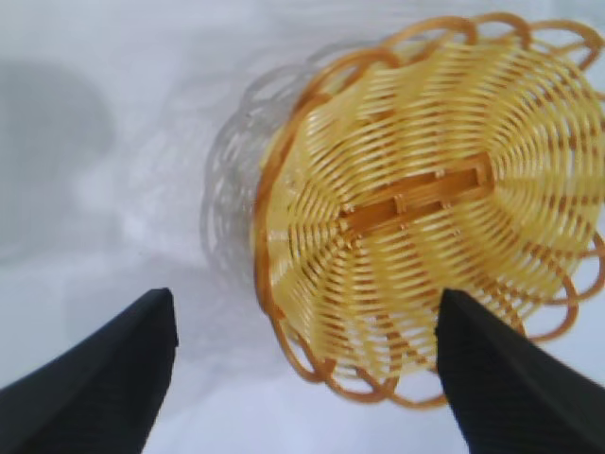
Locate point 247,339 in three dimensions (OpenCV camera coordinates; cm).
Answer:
(-2.4, 4.9, 19.3)

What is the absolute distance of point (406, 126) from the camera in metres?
0.142

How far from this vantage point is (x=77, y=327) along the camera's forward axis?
16.7 cm

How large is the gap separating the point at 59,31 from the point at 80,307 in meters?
0.091

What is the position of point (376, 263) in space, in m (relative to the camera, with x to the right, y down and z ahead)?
(0.021, 0.015, 0.149)

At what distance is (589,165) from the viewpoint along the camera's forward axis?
163 mm

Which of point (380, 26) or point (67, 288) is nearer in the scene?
point (67, 288)

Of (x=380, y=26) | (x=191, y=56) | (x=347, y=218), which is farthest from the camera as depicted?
(x=380, y=26)

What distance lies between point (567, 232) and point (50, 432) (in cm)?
15.9

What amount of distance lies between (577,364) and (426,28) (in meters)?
0.188

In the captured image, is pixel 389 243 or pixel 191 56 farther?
pixel 191 56

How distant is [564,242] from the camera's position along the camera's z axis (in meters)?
0.165

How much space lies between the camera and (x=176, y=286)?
0.590ft

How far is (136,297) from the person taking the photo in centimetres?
17.4

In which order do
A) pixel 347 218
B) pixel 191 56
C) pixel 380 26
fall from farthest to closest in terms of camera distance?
pixel 380 26 > pixel 191 56 > pixel 347 218

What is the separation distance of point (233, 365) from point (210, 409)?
0.060 ft

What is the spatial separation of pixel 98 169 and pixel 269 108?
0.066 meters

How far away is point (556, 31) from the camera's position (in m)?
0.237

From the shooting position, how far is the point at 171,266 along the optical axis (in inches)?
7.04

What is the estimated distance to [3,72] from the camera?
15.2 cm

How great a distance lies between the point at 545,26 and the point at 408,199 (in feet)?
0.481

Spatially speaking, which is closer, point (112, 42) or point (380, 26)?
point (112, 42)

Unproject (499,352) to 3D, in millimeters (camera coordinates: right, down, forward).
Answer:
(36, 26, 93)
